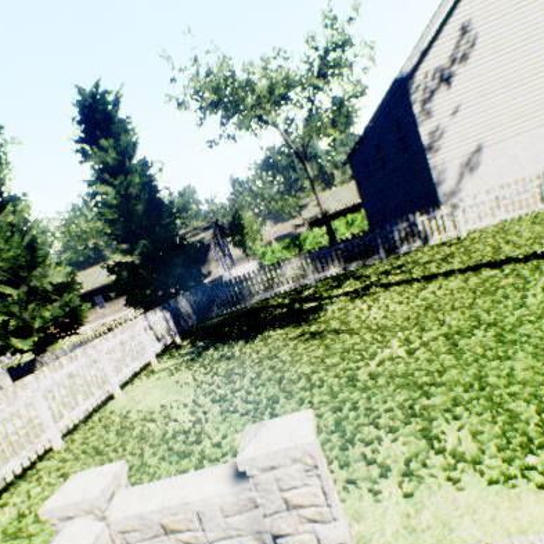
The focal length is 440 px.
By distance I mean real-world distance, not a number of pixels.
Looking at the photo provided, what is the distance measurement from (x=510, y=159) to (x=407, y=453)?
54.1ft

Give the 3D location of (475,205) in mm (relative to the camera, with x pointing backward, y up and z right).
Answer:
(-16546, 2082, 6736)

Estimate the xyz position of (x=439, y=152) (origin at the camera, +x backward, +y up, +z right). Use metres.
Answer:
(-17.79, 4.13, 5.89)

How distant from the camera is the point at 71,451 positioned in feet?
21.5

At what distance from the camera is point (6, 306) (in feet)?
66.3

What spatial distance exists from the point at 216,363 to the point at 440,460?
666 centimetres

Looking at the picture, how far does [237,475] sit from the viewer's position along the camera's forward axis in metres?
2.49

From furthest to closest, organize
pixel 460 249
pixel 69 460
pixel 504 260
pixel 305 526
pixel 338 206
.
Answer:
1. pixel 338 206
2. pixel 460 249
3. pixel 504 260
4. pixel 69 460
5. pixel 305 526

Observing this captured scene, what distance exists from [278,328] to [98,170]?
14732 mm

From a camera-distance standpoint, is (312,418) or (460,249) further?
(460,249)

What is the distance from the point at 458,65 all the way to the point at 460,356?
15098mm

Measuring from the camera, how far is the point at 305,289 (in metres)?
17.1

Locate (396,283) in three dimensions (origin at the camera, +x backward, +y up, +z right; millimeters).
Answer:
(-11887, -376, 3084)

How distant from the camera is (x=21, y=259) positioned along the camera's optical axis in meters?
20.6

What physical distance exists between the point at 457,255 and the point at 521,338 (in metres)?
7.52

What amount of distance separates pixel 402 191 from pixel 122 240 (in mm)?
13921

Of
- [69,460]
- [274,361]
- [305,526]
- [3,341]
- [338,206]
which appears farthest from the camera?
[338,206]

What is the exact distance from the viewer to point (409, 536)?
2.82 m

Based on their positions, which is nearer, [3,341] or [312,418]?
[312,418]

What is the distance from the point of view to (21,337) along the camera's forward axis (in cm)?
2059

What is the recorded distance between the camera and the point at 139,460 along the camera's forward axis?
537cm

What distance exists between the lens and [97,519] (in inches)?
97.2
